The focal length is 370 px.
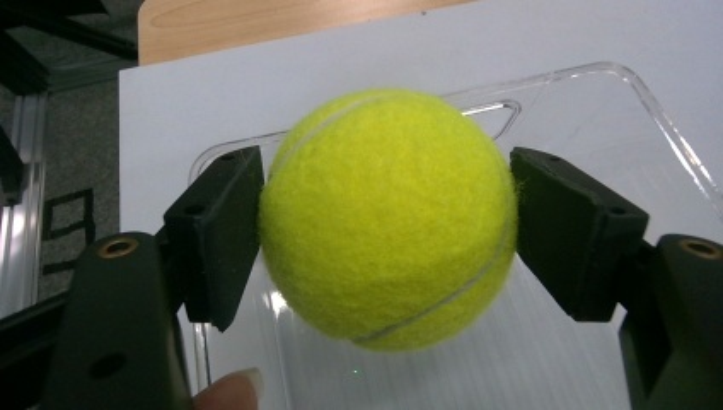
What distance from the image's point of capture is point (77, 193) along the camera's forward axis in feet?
3.380

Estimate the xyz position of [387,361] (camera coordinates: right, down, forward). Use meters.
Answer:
(0.012, 0.070, 0.165)

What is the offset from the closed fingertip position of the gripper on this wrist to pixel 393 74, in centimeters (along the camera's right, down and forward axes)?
(1.5, -7.6, 12.1)

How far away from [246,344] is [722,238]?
236mm

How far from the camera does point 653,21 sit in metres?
0.239

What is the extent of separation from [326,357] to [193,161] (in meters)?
0.132

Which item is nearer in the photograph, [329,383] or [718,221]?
[329,383]

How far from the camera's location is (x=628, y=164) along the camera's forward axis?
19.8cm

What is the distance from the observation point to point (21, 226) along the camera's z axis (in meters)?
0.986

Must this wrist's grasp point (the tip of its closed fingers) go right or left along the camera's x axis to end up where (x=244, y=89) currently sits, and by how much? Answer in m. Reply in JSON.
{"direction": "left", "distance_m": 0.078}

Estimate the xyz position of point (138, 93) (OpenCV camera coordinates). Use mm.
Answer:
(-142, -72, 234)

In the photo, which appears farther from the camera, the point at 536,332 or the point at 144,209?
the point at 144,209

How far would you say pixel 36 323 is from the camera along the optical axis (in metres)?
0.063

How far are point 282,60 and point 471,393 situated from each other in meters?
0.216

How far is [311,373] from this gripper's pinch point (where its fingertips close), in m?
0.102

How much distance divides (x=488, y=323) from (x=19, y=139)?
1470 millimetres

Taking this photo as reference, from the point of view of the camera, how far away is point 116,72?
1.173m

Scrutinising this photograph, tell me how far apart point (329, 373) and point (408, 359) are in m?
0.036

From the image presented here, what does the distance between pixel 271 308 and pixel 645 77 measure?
0.252 meters

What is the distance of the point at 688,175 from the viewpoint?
19.5cm

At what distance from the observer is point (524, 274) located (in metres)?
0.177

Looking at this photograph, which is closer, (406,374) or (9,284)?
(406,374)

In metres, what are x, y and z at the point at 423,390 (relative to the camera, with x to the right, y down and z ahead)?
(0.027, 0.080, 0.159)

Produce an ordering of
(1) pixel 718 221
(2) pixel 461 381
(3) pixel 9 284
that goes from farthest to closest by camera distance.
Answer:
(3) pixel 9 284 > (1) pixel 718 221 > (2) pixel 461 381

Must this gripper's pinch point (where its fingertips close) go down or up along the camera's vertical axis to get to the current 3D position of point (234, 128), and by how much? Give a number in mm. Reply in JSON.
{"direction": "up", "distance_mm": 41}

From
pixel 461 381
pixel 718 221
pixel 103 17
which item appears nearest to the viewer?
pixel 461 381

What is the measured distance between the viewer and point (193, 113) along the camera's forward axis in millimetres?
226
